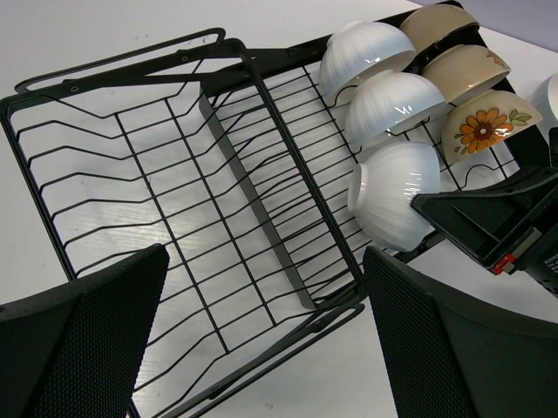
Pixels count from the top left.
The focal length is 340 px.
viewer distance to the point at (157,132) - 40 cm
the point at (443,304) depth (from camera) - 8 cm
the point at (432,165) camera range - 33 cm
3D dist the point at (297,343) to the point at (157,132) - 28 cm
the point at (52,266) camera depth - 35 cm
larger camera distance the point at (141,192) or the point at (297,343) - the point at (141,192)
